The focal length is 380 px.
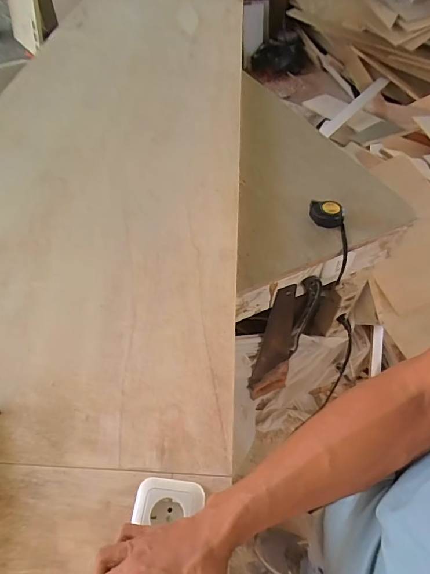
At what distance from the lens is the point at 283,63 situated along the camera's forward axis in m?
2.53

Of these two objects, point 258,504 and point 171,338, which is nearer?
point 258,504

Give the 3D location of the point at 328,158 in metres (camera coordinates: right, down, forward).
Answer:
(0.285, -0.321, 0.954)

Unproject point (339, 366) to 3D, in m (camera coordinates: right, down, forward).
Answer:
(0.407, 0.261, 1.246)

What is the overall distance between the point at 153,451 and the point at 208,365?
0.456ft

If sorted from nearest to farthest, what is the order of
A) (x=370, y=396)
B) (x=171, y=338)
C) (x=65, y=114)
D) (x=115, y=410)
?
(x=370, y=396) → (x=115, y=410) → (x=171, y=338) → (x=65, y=114)

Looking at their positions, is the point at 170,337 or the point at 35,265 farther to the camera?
the point at 35,265

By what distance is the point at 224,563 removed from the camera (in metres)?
0.35

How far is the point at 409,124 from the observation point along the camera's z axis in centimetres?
181.4

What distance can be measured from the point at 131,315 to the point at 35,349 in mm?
155

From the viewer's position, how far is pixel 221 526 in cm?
36.2

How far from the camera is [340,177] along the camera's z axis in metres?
0.88

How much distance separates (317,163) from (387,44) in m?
1.24

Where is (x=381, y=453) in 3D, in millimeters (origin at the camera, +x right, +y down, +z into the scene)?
(152, 152, 348)

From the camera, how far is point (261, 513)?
36.2 cm

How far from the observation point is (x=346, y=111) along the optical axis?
2.01 meters

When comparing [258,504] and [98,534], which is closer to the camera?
[258,504]

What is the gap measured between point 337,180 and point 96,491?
772 mm

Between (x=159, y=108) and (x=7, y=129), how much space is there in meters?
0.41

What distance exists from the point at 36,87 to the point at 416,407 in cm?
129.6

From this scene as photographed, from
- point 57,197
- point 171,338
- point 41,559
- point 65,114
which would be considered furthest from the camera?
point 65,114

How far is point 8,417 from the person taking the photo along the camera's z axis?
520 mm

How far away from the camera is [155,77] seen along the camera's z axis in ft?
3.44
